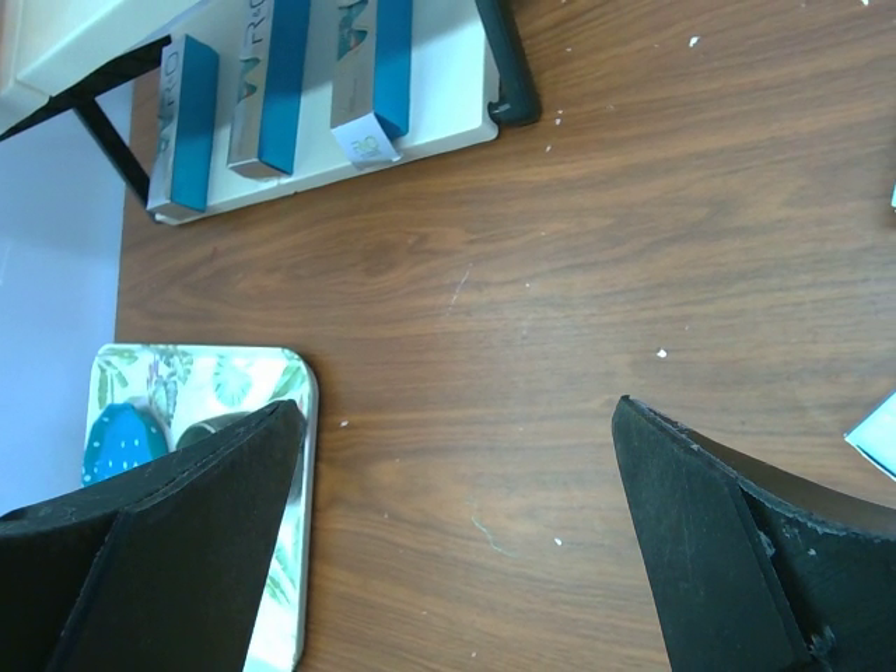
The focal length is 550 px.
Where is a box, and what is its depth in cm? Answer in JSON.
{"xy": [275, 28], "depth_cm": 48.3}
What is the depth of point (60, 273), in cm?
72.6
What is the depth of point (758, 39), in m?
0.316
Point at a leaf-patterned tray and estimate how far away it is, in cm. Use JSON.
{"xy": [160, 398], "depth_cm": 65.1}
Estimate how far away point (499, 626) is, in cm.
38.1
